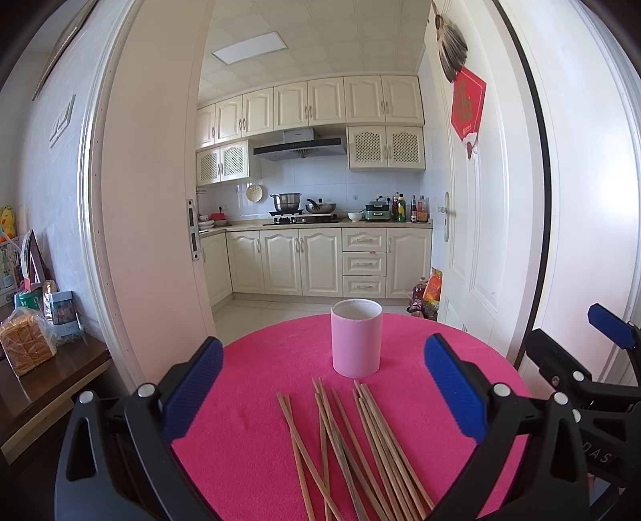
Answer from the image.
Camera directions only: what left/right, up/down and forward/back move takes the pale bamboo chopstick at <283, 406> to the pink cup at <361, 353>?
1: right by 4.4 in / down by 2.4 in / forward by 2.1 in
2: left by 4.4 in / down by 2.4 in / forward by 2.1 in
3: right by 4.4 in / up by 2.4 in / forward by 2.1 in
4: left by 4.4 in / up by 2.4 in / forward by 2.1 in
3
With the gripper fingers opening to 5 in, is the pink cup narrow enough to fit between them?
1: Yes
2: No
1
